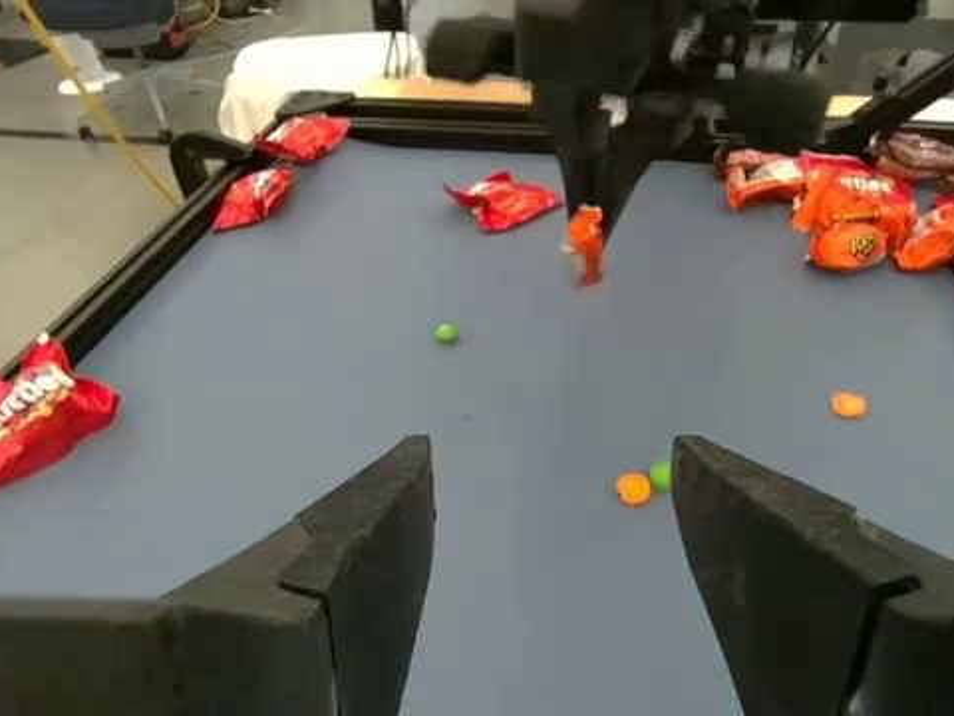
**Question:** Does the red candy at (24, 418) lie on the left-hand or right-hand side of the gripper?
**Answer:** With the gripper as reference, the red candy at (24, 418) sits to the left.

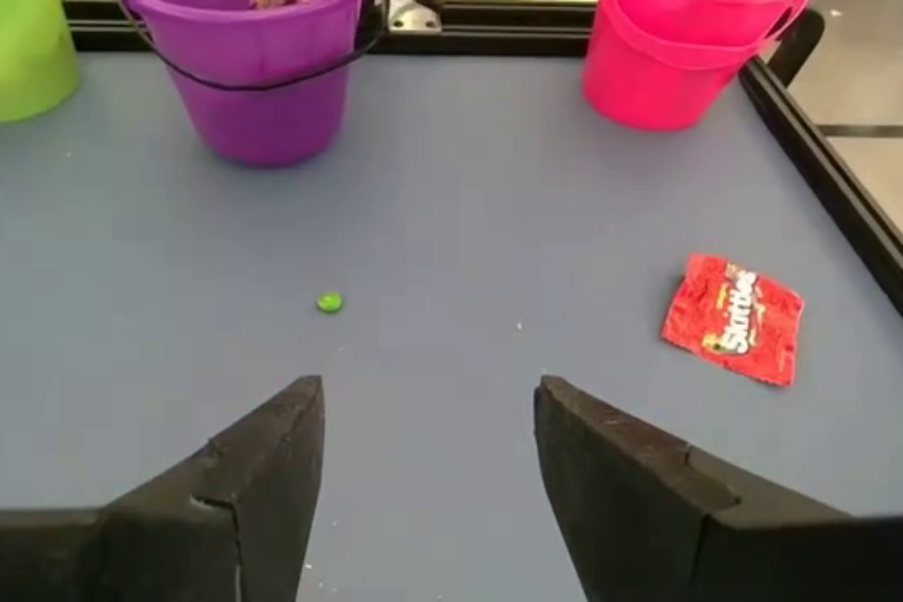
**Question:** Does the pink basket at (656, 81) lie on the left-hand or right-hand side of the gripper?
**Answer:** With the gripper as reference, the pink basket at (656, 81) sits to the right.

